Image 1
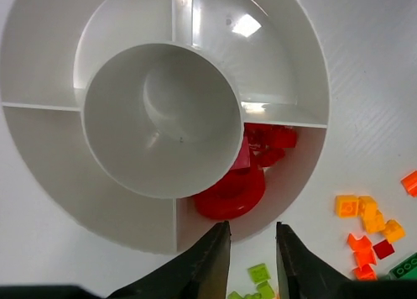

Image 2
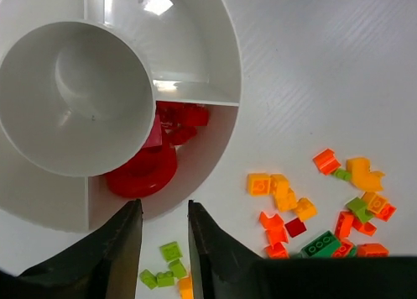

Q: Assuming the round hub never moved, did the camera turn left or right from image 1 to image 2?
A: right
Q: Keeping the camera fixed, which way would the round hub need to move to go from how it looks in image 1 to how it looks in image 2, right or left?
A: left
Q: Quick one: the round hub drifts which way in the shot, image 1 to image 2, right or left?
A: left
